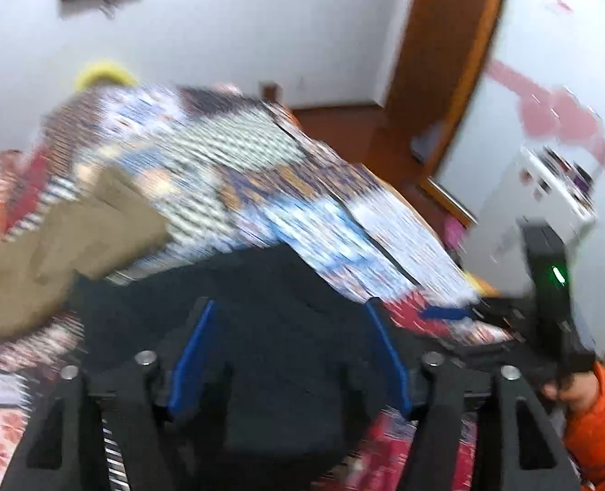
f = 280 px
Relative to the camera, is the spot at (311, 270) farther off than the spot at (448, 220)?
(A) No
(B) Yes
A
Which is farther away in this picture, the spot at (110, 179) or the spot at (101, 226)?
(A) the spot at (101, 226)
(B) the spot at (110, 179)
B
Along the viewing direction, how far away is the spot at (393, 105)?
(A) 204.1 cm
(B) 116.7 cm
A
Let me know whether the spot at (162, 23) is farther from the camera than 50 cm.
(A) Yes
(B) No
A
